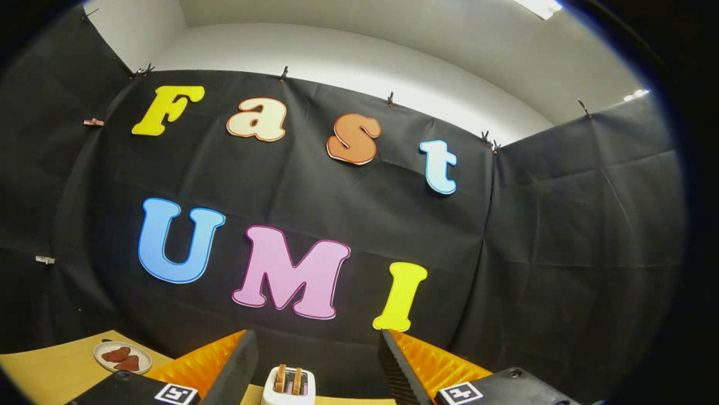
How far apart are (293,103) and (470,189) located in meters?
0.810

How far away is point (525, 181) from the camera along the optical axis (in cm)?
90.9

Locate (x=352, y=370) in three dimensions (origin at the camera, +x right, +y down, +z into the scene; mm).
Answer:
(1, 641, 674)

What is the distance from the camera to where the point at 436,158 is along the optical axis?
0.992 m

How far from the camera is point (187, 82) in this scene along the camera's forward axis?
2.742 ft

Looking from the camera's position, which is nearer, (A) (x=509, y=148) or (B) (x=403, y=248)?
(B) (x=403, y=248)

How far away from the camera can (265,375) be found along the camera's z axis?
1.956 feet

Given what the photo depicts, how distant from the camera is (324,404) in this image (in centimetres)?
53.4

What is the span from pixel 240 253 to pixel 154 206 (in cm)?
38.3

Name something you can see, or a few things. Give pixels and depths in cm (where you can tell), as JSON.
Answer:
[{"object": "white toaster", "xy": [285, 400], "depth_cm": 35.7}, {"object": "plate", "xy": [122, 357]}]

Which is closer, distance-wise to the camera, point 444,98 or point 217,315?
point 217,315

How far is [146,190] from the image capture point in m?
0.673

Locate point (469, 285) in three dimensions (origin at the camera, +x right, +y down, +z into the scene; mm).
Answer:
(440, 350, 871)

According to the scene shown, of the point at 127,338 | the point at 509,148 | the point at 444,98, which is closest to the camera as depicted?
the point at 127,338

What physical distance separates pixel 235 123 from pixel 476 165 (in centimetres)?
101.3

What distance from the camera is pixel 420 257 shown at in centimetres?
84.7

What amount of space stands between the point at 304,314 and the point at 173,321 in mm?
460

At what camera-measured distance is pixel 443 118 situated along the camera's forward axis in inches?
48.42
